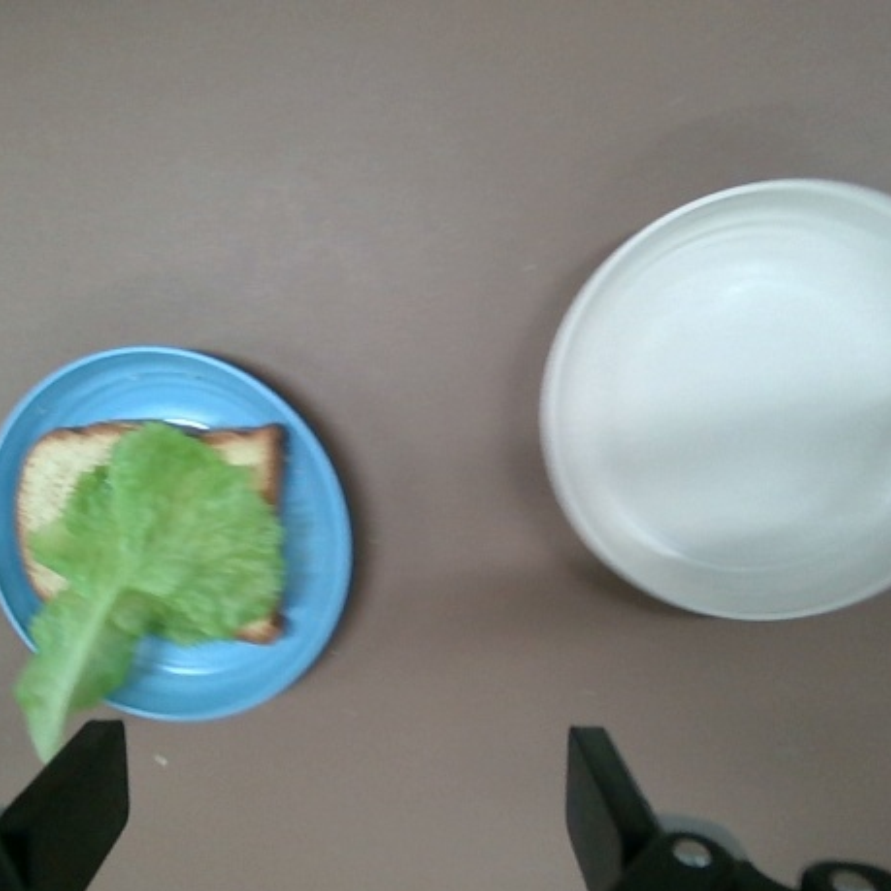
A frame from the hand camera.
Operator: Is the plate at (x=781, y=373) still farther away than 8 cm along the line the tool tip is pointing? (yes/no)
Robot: yes
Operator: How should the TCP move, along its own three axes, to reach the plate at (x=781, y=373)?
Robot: 0.188 m to the right; 0.082 m up; 0.194 m forward
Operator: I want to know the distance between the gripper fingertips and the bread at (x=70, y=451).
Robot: about 0.277 m
